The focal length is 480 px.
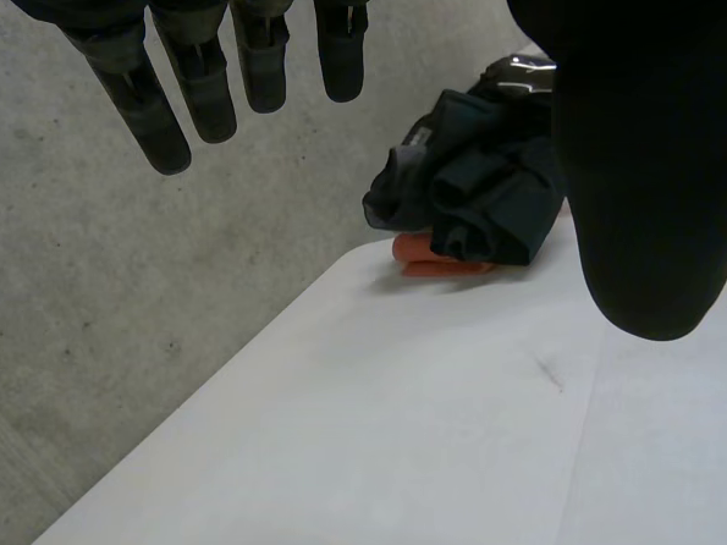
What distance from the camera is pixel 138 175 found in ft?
2.22

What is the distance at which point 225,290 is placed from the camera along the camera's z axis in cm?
76.7

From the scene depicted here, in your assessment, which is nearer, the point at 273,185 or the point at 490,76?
the point at 490,76

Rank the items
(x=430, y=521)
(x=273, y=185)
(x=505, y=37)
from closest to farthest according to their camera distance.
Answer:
(x=430, y=521) < (x=273, y=185) < (x=505, y=37)

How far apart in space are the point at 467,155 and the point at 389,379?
28.7 centimetres

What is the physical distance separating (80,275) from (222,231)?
0.23m

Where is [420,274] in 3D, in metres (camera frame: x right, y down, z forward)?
(0.083, 0.003, 0.697)

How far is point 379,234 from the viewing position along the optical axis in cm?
110.0

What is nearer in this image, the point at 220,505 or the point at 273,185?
the point at 220,505

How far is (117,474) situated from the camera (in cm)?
57.5

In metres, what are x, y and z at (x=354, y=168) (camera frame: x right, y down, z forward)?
(-0.019, -0.232, 1.066)

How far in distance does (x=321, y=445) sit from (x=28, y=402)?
0.36 meters

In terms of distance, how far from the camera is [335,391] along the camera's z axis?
20.60 inches

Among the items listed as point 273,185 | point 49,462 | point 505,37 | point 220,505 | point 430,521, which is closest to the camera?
point 430,521

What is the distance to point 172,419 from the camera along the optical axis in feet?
2.12

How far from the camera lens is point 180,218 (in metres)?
0.72

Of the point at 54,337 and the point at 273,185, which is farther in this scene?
the point at 273,185

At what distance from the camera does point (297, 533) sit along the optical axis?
362 mm

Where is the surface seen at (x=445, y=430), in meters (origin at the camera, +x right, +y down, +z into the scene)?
(0.067, 0.130, 0.394)

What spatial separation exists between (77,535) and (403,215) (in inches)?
20.54

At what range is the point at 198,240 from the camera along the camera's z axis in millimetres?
739

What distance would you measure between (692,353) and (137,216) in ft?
2.16

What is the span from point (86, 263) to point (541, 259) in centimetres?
57.5
